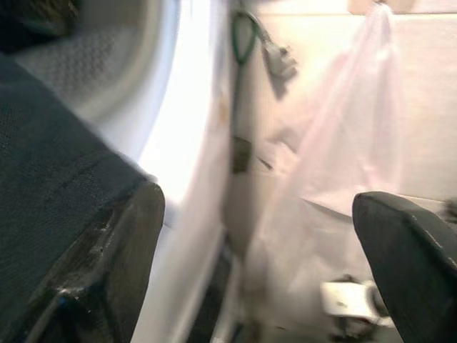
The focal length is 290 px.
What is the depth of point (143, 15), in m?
0.254
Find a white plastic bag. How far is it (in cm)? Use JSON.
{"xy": [305, 244], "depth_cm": 53.1}
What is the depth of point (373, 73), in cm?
37.2
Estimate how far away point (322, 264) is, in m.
0.533
